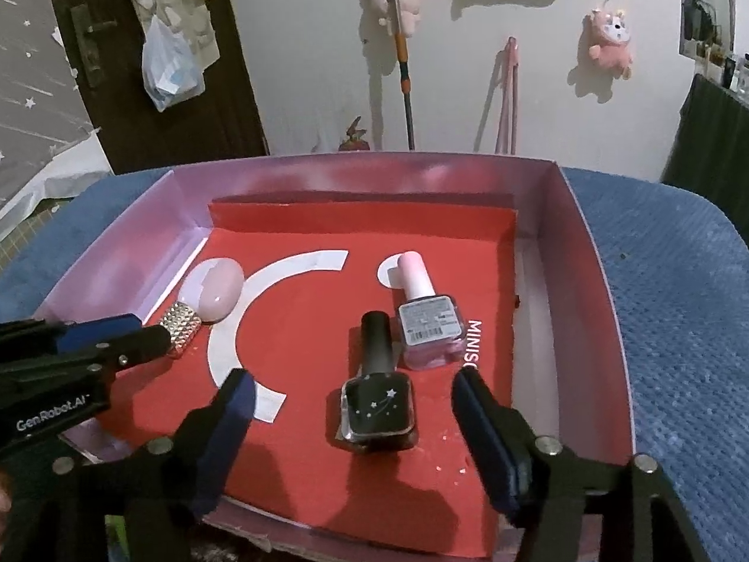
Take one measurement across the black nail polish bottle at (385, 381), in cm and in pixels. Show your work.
Physical size: about 3.1 cm
Opposite edges: (347, 381), (411, 381)
Size in the image = 411 - 347 = 64 px
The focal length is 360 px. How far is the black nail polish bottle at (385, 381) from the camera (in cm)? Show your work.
Depth = focal length * physical size / size in the image = 360 * 3.1 / 64 = 17.4 cm
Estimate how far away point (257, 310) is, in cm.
24.4
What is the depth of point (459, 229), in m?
0.249
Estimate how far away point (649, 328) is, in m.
0.177
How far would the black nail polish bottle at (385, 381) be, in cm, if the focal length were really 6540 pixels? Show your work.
Depth = focal length * physical size / size in the image = 6540 * 3.1 / 64 = 316.8 cm
